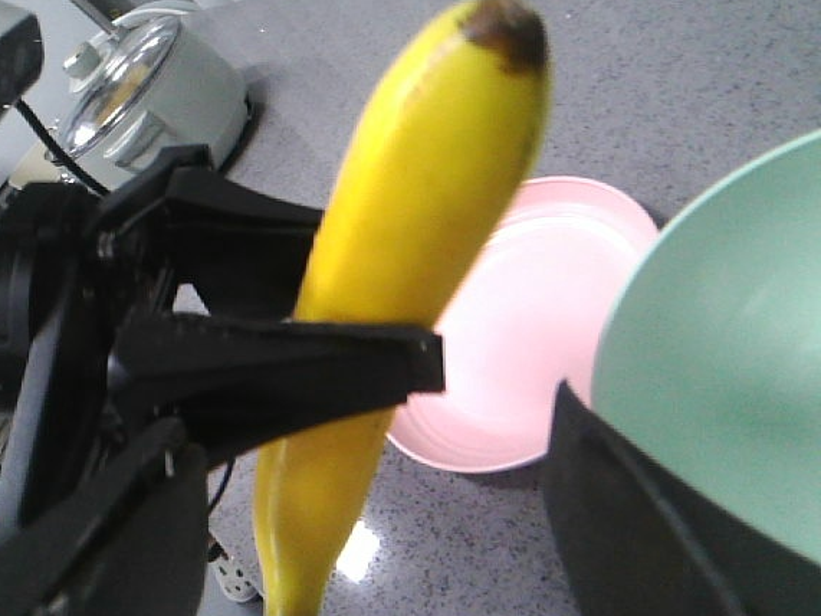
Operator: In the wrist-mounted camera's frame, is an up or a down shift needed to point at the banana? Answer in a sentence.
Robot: To be aimed dead at the banana, I should move in my camera view up.
